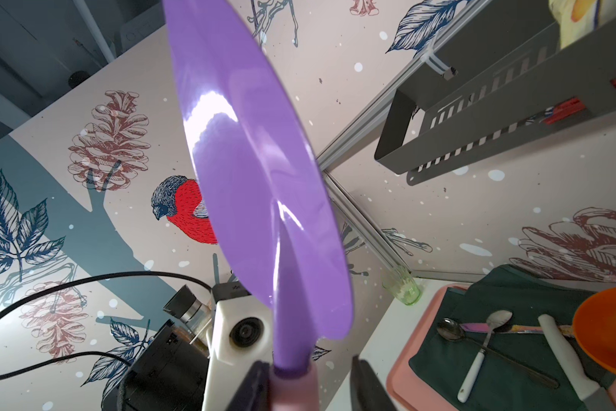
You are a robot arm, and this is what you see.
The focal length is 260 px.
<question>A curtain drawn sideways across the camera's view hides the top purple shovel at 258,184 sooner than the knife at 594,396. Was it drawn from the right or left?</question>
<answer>left</answer>
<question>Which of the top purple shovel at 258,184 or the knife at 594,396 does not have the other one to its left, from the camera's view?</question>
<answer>the top purple shovel</answer>
